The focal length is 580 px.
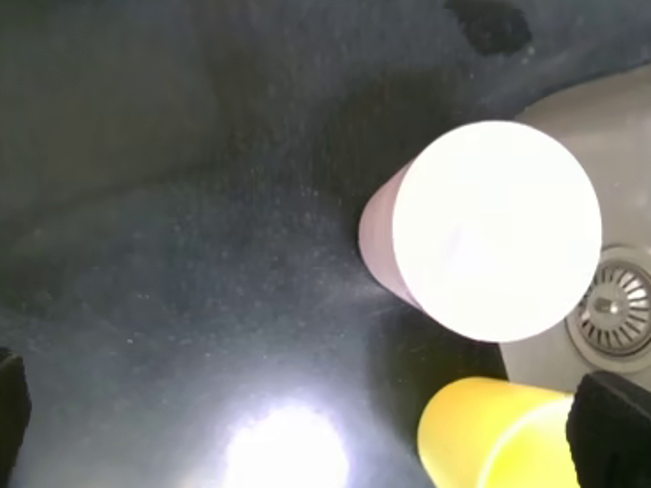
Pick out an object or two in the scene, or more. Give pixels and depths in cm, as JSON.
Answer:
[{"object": "pink cup", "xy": [494, 228], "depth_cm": 20.3}]

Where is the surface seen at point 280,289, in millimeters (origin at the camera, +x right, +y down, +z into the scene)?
(-22, 22, 277)

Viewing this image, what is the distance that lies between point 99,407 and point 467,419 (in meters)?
0.159

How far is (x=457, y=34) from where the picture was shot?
30.1cm

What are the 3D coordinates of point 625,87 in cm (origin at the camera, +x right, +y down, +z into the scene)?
(16.1, -8.5, 32.3)

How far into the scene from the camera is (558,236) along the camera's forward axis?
208 millimetres

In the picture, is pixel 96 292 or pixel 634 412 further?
pixel 96 292

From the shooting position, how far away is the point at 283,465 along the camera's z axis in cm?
27.2

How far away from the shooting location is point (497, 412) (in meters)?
0.227

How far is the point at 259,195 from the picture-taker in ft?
0.904

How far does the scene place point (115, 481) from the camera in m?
0.254

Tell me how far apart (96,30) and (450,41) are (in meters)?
0.177

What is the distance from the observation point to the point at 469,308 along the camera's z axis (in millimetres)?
199

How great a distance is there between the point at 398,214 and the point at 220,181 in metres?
0.107

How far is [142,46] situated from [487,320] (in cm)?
19.5

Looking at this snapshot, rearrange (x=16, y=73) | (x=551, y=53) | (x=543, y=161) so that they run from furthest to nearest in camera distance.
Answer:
1. (x=551, y=53)
2. (x=16, y=73)
3. (x=543, y=161)

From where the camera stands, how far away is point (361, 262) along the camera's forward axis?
0.939 ft

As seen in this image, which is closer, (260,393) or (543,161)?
(543,161)
